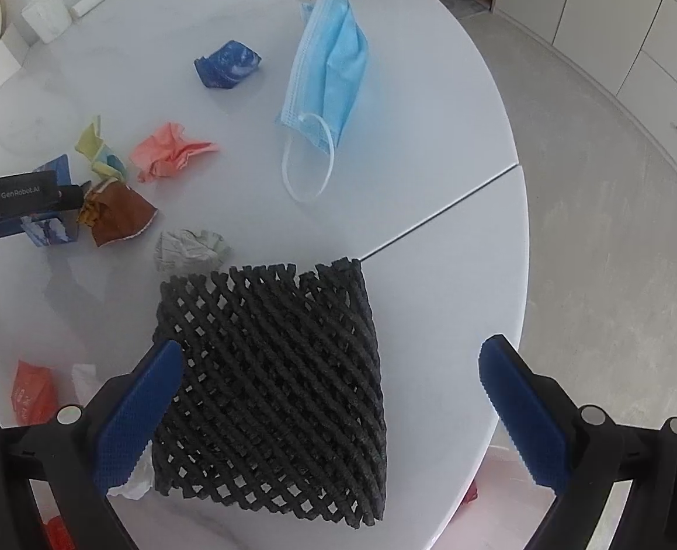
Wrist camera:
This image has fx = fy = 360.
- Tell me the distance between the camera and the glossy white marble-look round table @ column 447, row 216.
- Around 20.8cm.
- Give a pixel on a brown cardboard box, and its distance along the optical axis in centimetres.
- I can't see the brown cardboard box here.
